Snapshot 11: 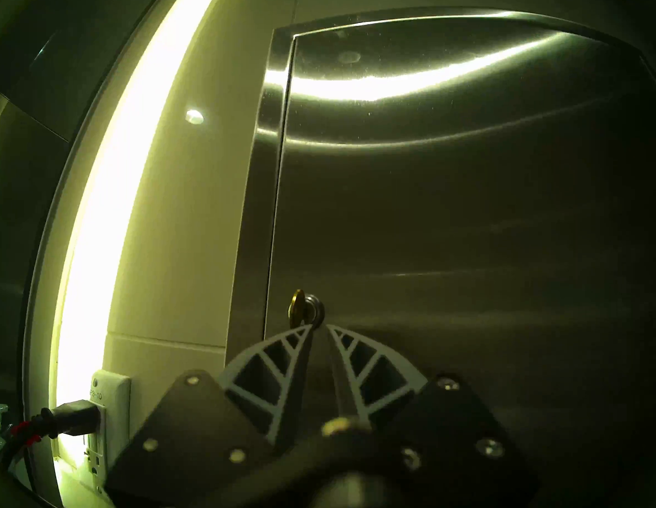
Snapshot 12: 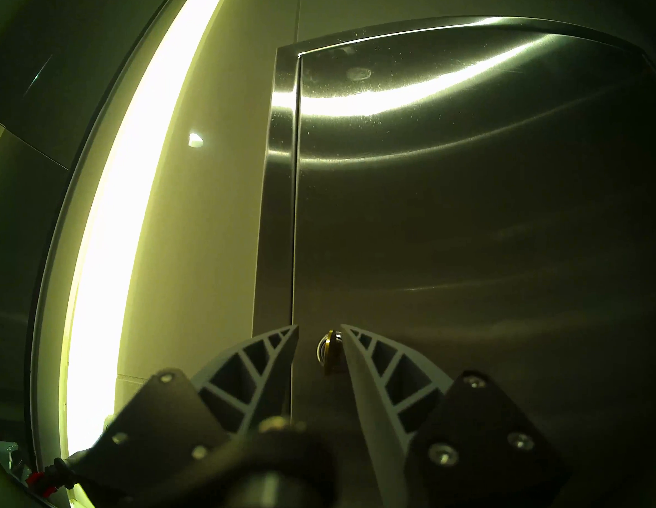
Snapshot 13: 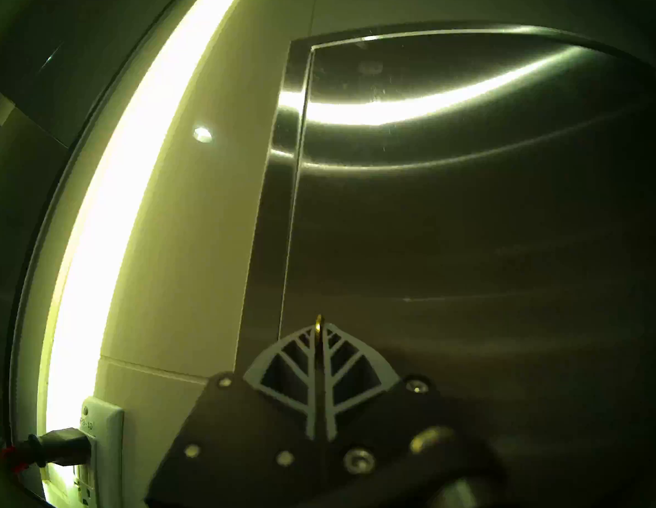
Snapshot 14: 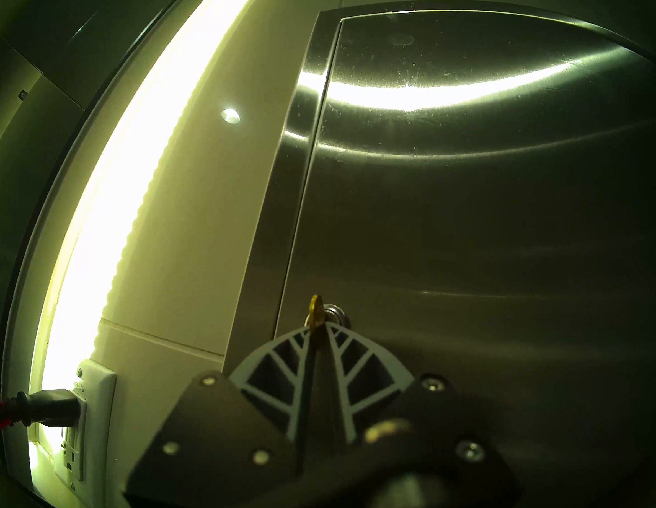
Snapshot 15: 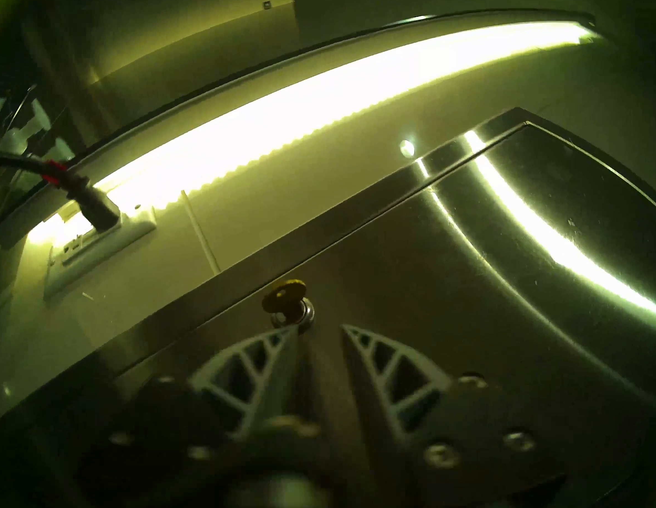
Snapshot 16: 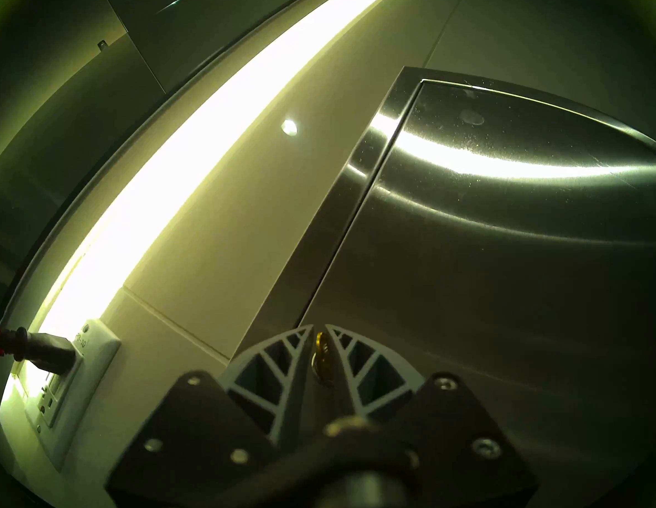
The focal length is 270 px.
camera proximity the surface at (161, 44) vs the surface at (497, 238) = The surface at (497, 238).
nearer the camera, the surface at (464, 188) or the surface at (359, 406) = The surface at (359, 406).
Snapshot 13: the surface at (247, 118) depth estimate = 232 mm.
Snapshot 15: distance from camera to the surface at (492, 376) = 101 mm.
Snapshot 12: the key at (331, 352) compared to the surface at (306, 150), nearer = The key at (331, 352).
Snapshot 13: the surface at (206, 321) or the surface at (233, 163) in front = The surface at (206, 321).
